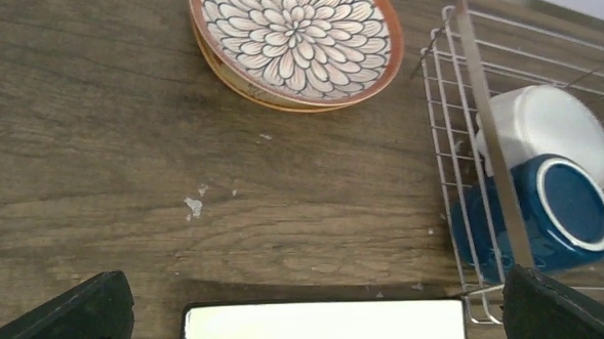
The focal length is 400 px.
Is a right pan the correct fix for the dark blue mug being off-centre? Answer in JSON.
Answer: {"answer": "yes"}
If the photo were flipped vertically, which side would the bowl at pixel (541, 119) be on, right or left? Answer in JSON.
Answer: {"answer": "right"}
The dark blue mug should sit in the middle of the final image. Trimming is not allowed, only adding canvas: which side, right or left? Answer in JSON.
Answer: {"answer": "right"}
